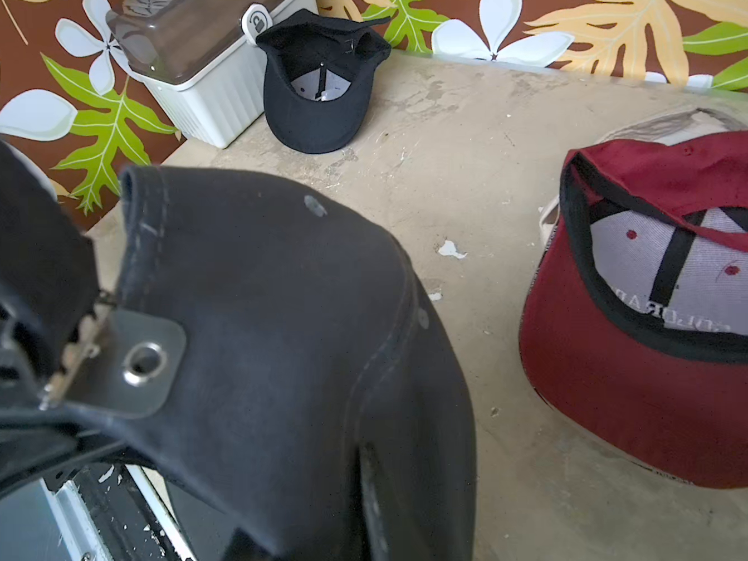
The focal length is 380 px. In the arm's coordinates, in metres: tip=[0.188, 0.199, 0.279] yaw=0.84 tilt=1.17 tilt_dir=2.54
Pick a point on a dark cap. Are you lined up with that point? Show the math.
Dark cap: at (279, 326)
Where the gripper would land if lowered vertically: (419, 546)
Error right in the picture ≈ -0.001 m
Error up in the picture ≈ 0.021 m
Picture right, in the arm's axes = (cos(yaw), sin(yaw)) = (cos(0.84), sin(0.84)) = (0.667, 0.745)
Picture up, in the arm's axes = (-sin(yaw), cos(yaw)) = (-0.745, 0.667)
Move = error right × picture right + error up × picture up = -0.001 × (0.667, 0.745) + 0.021 × (-0.745, 0.667) = (-0.016, 0.013) m
Target = tip + move = (0.188, 0.199) + (-0.016, 0.013) = (0.172, 0.212) m
Distance to move = √((-0.016)² + 0.013²) = 0.021 m
Lined up (within 0.02 m)? 0.021 ≥ 0.02, so no
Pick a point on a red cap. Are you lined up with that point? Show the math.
Red cap: at (683, 413)
Where the gripper would land if lowered vertically: (419, 546)
Error right in the picture ≈ 0.189 m
Error up in the picture ≈ 0.063 m
Picture right, in the arm's axes = (cos(yaw), sin(yaw)) = (cos(0.84), sin(0.84)) = (0.667, 0.745)
Picture up, in the arm's axes = (-sin(yaw), cos(yaw)) = (-0.745, 0.667)
Move = error right × picture right + error up × picture up = 0.189 × (0.667, 0.745) + 0.063 × (-0.745, 0.667) = (0.079, 0.183) m
Target = tip + move = (0.188, 0.199) + (0.079, 0.183) = (0.267, 0.382) m
Distance to move = √(0.079² + 0.183²) = 0.199 m
Lined up (within 0.02 m)? 0.199 ≥ 0.02, so no
